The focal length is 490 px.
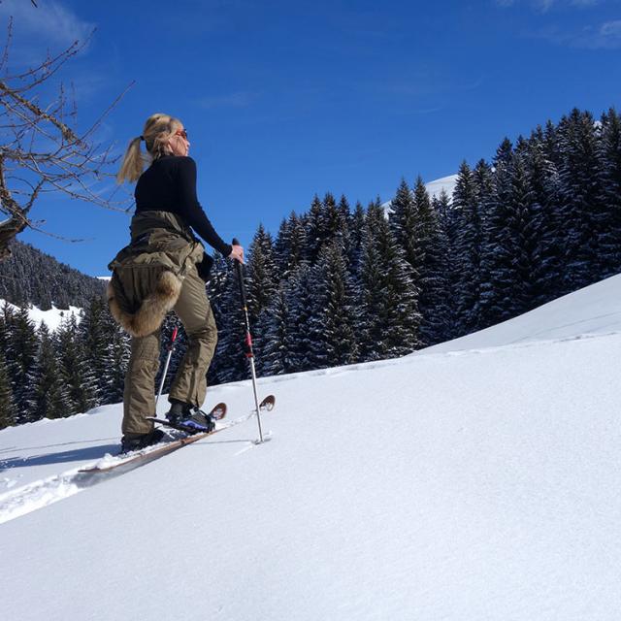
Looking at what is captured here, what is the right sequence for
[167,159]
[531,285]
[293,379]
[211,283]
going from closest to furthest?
[167,159] < [293,379] < [531,285] < [211,283]

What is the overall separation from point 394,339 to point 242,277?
30285 millimetres

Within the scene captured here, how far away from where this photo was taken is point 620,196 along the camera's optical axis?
30250mm

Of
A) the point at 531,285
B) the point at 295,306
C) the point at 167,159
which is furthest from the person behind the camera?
the point at 295,306

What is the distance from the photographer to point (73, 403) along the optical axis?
1884 inches

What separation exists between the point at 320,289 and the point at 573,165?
19.3m

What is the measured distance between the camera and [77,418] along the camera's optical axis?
5.56 meters

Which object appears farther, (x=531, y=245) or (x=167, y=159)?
(x=531, y=245)

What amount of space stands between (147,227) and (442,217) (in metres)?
46.3

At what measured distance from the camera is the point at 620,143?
31516mm

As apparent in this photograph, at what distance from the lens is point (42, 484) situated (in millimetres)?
2902

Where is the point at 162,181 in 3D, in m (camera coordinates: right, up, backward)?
(-1.00, 0.87, -3.33)

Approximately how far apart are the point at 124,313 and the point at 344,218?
53.4 meters

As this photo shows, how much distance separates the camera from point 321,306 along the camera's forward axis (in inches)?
1407

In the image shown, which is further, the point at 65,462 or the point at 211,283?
the point at 211,283

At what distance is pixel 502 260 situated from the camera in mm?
32719

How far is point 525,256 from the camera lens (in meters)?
32.2

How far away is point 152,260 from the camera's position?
3.17 m

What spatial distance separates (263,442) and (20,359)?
59742mm

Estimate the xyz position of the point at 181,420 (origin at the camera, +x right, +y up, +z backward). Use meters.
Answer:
(-0.88, -0.76, -3.37)

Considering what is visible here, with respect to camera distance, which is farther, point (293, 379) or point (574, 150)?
point (574, 150)

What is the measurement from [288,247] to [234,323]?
12.8 m

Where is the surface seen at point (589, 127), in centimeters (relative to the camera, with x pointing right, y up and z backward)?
(2021, 1325, -3562)
